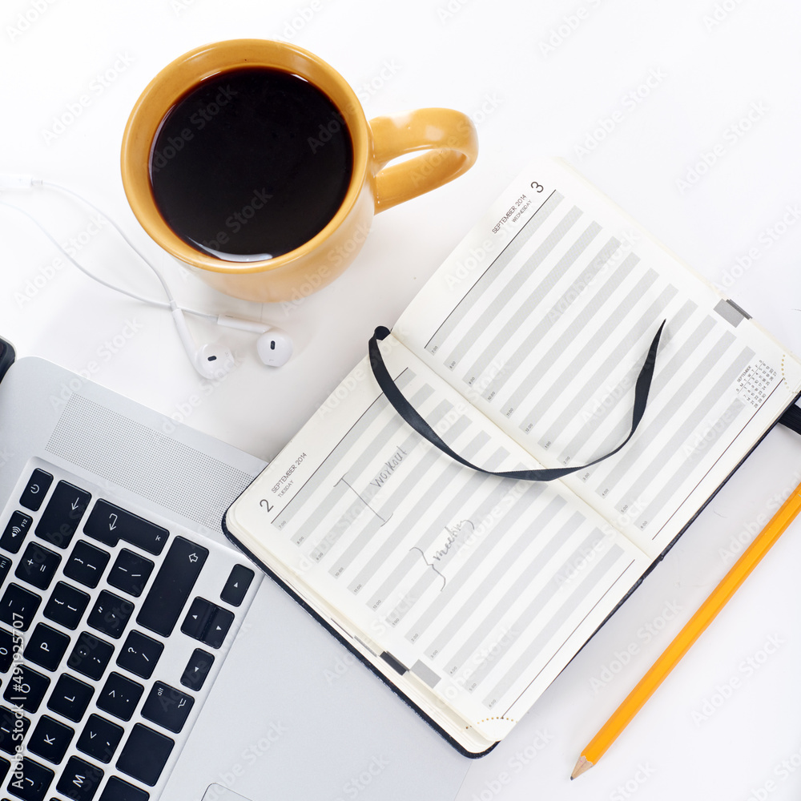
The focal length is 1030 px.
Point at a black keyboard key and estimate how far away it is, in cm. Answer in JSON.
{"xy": [172, 586], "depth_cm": 39.3}
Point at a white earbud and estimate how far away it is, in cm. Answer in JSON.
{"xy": [267, 340], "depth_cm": 41.2}
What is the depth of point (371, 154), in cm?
34.1
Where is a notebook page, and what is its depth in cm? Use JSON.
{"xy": [436, 545], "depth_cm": 40.0}
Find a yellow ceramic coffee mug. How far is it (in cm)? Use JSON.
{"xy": [355, 191], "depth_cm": 33.8}
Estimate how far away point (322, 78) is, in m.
0.35
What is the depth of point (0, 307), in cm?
42.6
